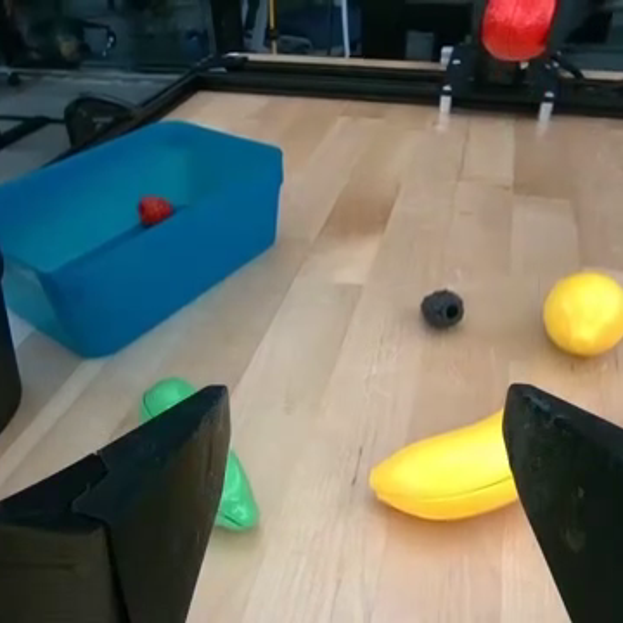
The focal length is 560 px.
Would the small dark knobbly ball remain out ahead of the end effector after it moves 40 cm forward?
no
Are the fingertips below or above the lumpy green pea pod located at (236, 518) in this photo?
above
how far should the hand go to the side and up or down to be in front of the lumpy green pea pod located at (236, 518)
left by 4 cm, down by 10 cm
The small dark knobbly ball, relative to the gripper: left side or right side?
right
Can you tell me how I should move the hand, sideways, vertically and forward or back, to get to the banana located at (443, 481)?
right by 4 cm, down by 8 cm, forward by 9 cm
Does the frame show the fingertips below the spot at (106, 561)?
no
